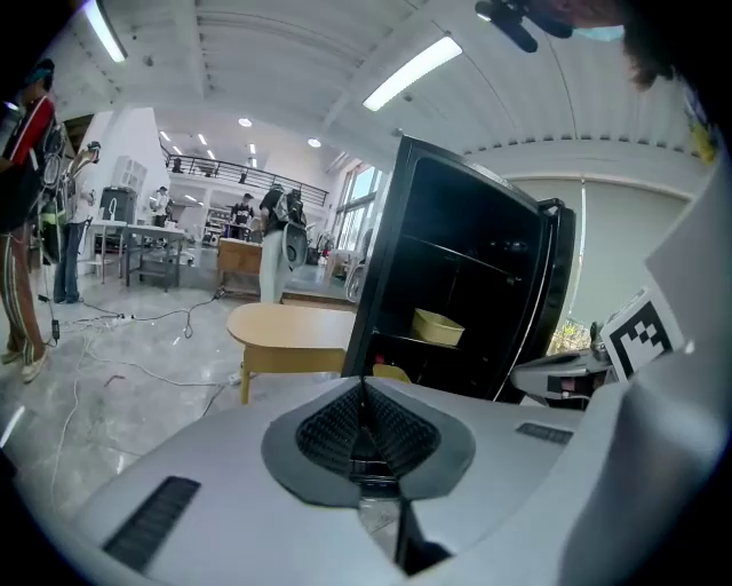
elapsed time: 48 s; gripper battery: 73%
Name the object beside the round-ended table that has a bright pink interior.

Its interior is black, not pink; it's an open cabinet.

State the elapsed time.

48 s

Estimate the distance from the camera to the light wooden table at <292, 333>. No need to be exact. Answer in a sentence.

It's roughly 705 mm from the lens.

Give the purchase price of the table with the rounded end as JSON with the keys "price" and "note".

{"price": null, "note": "The price can't be told from the photo."}

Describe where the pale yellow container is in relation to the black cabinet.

The pale yellow container is on a shelf inside the black cabinet.

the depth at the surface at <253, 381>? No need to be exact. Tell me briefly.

Close to 865 mm.

